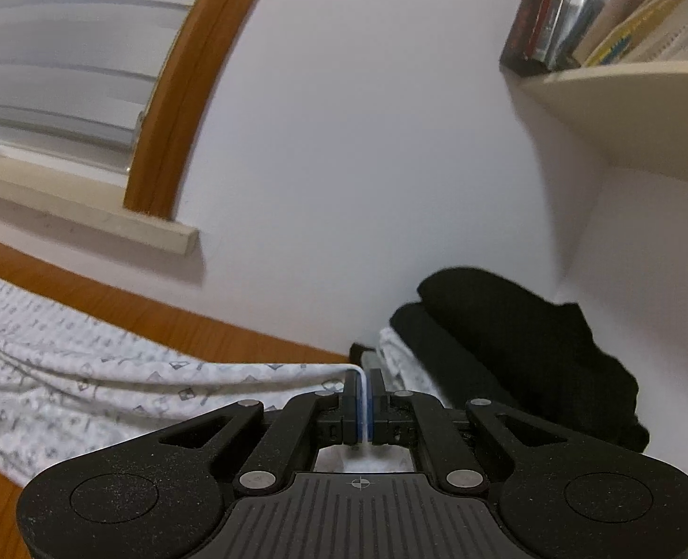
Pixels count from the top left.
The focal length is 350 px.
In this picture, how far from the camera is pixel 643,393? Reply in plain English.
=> From the viewpoint of this photo, pixel 643,393 is 32.0 centimetres away.
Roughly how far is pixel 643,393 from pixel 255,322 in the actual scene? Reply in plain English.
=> Taking depth into account, pixel 643,393 and pixel 255,322 are 52.8 centimetres apart.
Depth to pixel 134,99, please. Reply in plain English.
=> Measured from the camera, pixel 134,99 is 39.1 centimetres away.
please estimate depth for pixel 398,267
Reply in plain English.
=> From the lens, pixel 398,267 is about 45.4 centimetres away.
